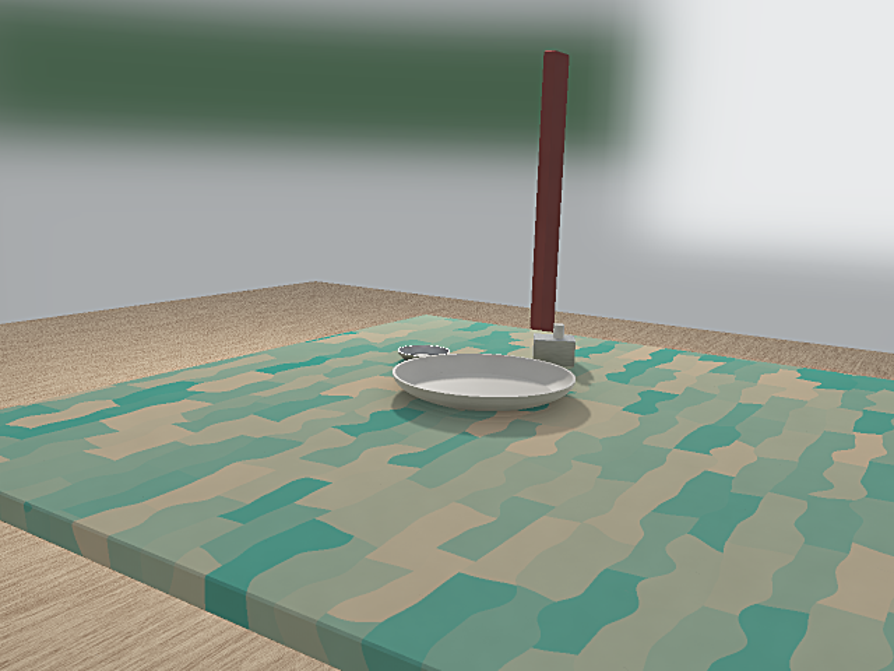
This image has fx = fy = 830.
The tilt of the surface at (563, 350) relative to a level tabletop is 90°.
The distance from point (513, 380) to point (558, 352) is 149 millimeters.
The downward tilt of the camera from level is 11°.
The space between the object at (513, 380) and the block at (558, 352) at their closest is 80 millimeters.
